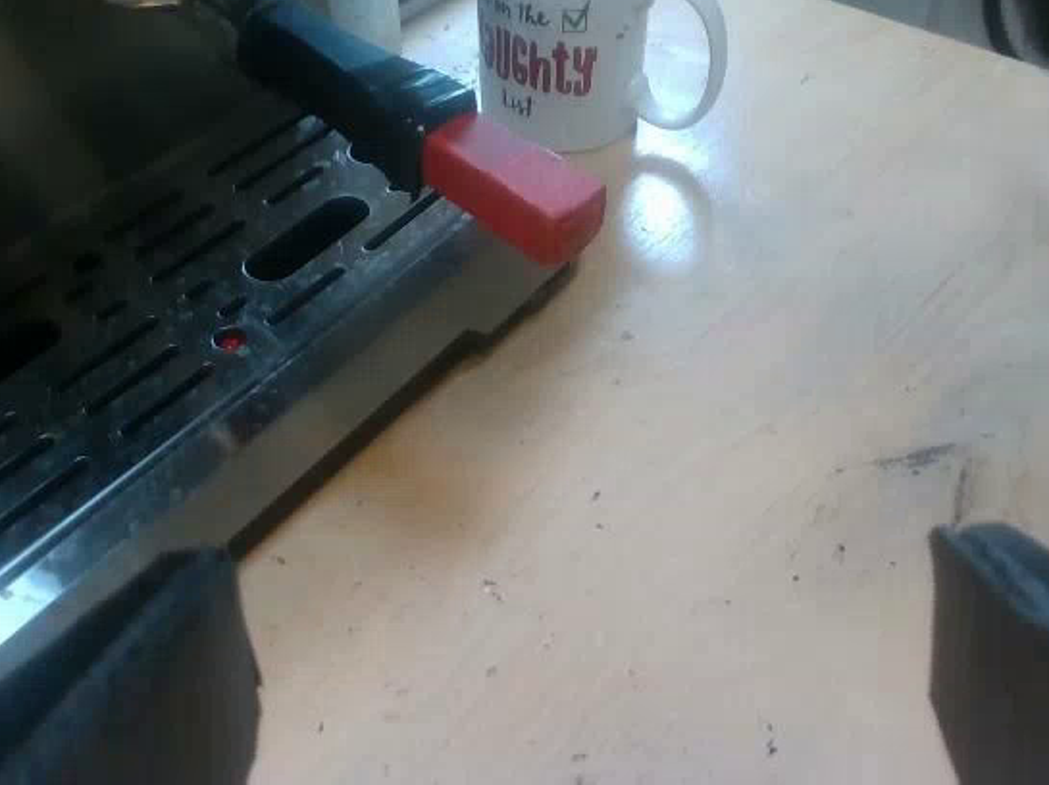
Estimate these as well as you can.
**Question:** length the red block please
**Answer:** 52 mm

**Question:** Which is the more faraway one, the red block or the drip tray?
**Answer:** The drip tray

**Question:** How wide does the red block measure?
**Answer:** 26 mm

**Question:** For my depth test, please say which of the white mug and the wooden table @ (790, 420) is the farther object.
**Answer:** The white mug

